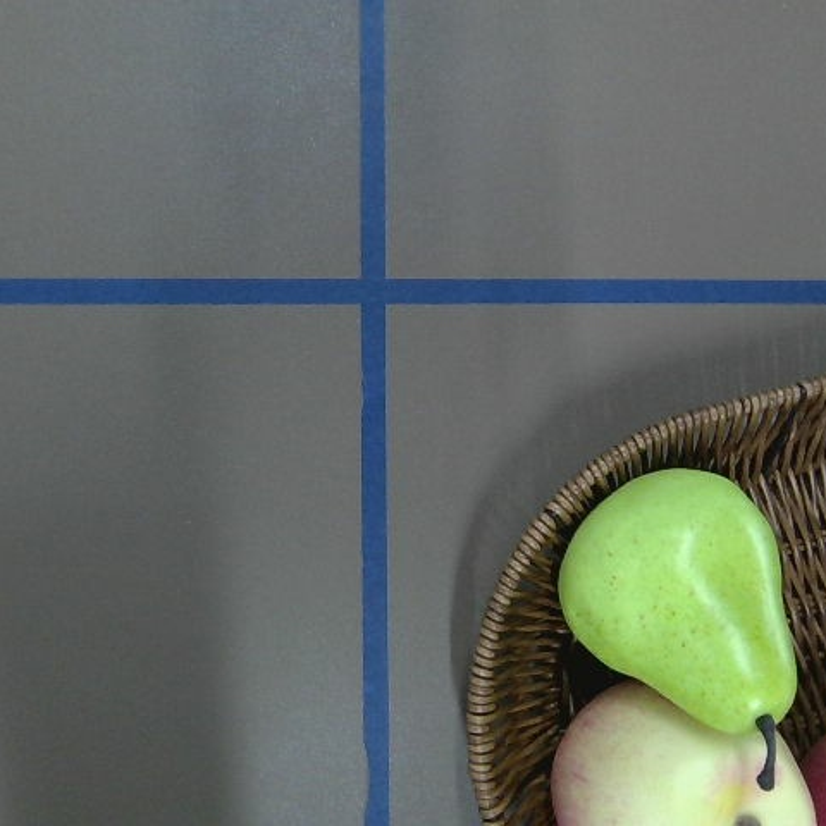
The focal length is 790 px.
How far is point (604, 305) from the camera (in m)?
0.326
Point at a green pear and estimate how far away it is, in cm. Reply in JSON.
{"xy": [671, 567], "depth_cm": 26.0}
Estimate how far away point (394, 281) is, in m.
0.320
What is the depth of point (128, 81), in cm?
31.3
